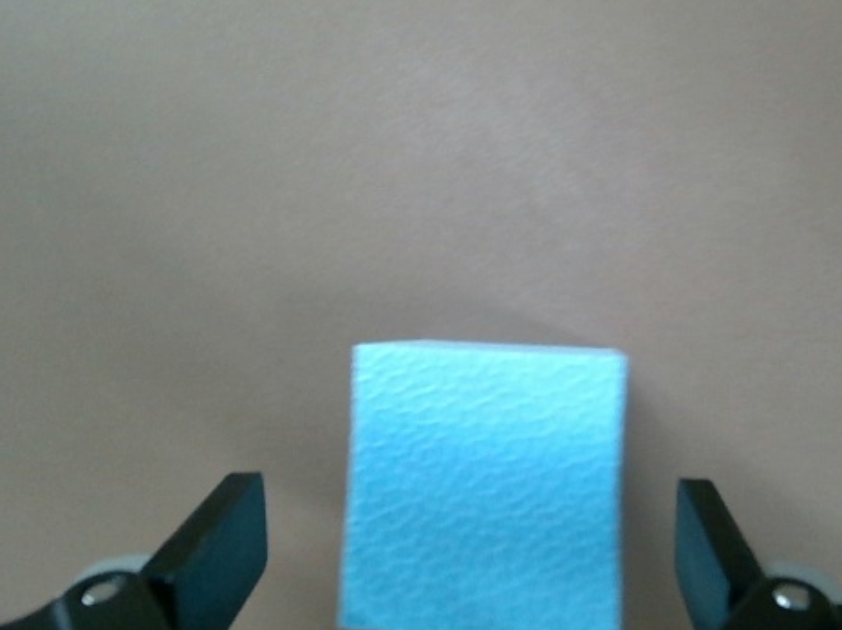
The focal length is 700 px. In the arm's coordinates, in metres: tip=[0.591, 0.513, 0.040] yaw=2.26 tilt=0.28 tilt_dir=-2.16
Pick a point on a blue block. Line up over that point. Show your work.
Blue block: at (485, 493)
Where the gripper would land: (477, 493)
Offset right in the image ~ 0.005 m
Offset up in the image ~ 0.004 m
Image right, in the arm's axes = (cos(yaw), sin(yaw)) = (cos(2.26), sin(2.26)) = (-0.636, 0.772)
Image up, in the arm's axes = (-sin(yaw), cos(yaw)) = (-0.772, -0.636)
Move = offset right * image right + offset up * image up = 0.005 * (-0.636, 0.772) + 0.004 * (-0.772, -0.636) = (-0.006, 0.001) m
Goal = tip + move = (0.591, 0.513) + (-0.006, 0.001) = (0.585, 0.514) m
Distance to move = sqrt((-0.006)**2 + 0.001**2) = 0.006 m
Lined up before the move (within 0.02 m)? 0.006 < 0.02, so yes
